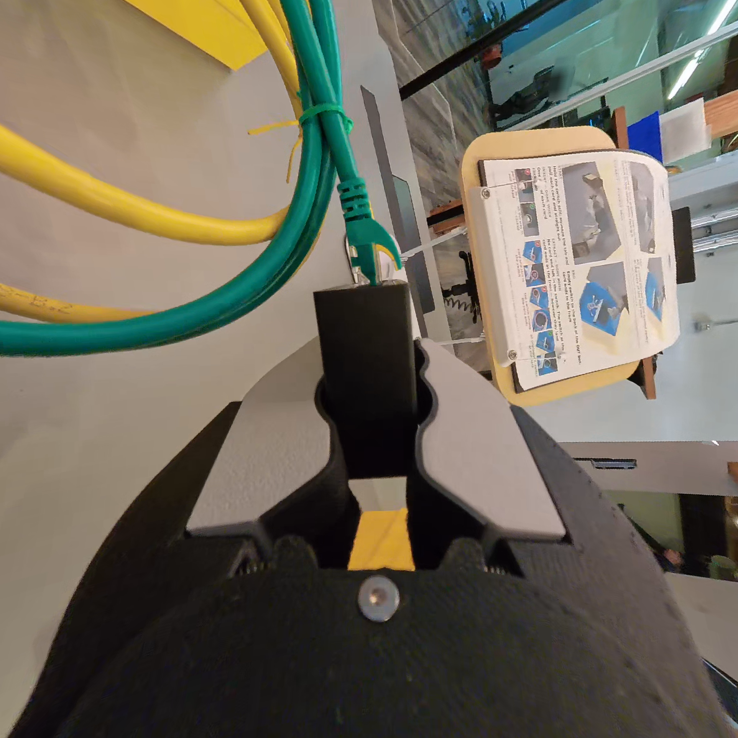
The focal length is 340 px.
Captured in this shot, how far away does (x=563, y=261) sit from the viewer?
0.43 m

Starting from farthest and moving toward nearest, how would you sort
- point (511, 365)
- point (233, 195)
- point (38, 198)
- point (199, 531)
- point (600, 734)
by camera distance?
1. point (511, 365)
2. point (233, 195)
3. point (38, 198)
4. point (199, 531)
5. point (600, 734)

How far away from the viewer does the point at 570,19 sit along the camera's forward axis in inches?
162.30

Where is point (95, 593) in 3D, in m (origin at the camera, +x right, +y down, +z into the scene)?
(-0.043, 0.035, 0.054)

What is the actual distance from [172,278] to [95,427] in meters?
0.11

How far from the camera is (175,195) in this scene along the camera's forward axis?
0.856ft

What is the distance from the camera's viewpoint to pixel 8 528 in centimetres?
16.9

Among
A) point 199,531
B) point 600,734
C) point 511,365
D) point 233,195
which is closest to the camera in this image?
point 600,734

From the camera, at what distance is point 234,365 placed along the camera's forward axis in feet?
0.94

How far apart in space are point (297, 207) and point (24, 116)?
0.22 m

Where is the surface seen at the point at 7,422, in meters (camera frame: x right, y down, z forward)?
(-0.181, 0.027, 0.173)

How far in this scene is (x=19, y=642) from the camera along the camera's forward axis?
6.61 inches

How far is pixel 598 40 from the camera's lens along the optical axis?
4.00 metres

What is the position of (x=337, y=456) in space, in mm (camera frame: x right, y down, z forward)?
(-7, 20, 77)

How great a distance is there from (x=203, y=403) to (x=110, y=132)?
193 millimetres

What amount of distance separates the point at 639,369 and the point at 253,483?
1.91 metres

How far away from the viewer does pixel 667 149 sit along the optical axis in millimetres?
1265

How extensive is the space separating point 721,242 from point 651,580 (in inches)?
188.39

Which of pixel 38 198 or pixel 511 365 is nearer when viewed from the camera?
pixel 38 198

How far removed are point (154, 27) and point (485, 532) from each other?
1.322 feet

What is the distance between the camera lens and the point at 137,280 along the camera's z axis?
0.23 metres

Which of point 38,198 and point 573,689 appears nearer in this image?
point 573,689
